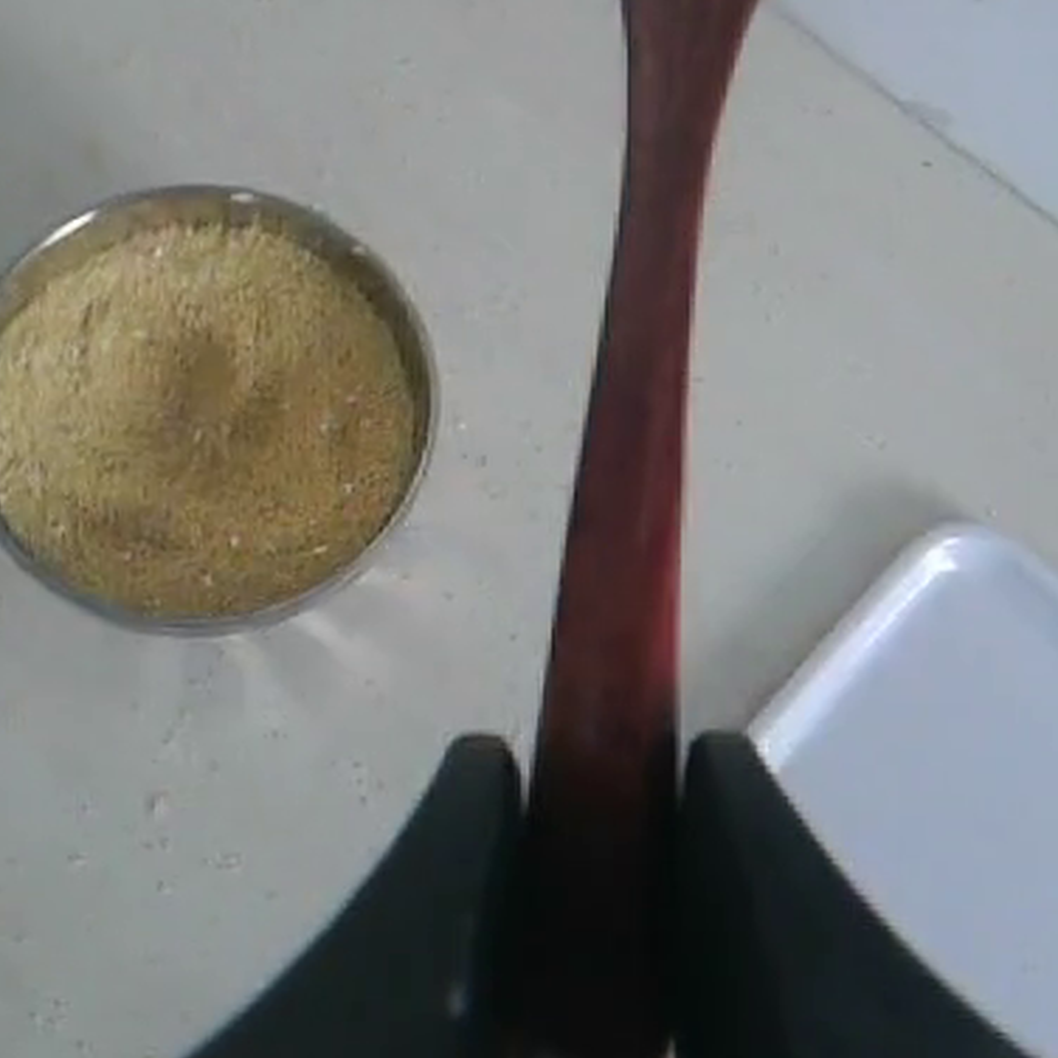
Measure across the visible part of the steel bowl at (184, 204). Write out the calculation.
True size ≈ 13.8 cm
Edges: (56, 591), (333, 222)
Size in pixels = √((333 − 56)² + (591 − 222)²) = 461 px
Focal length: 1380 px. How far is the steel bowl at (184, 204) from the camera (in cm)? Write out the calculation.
Distance from the camera = focal length × true size ÷ size in pixels = 1380 × 13.8 ÷ 461 = 41.3 cm
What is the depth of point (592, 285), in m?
0.521
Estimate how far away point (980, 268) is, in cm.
55.8
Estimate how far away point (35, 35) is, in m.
0.505
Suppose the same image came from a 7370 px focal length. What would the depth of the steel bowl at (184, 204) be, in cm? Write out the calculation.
Distance from the camera = focal length × true size ÷ size in pixels = 7370 × 13.8 ÷ 461 = 220.6 cm
